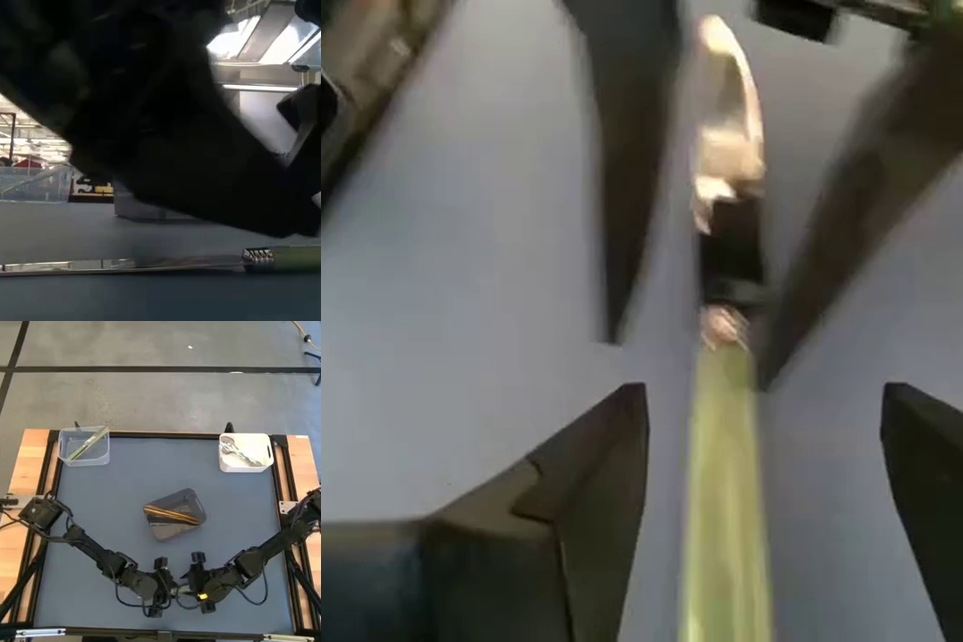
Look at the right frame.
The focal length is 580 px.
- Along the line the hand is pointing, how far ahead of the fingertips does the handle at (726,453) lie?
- 0.014 meters.
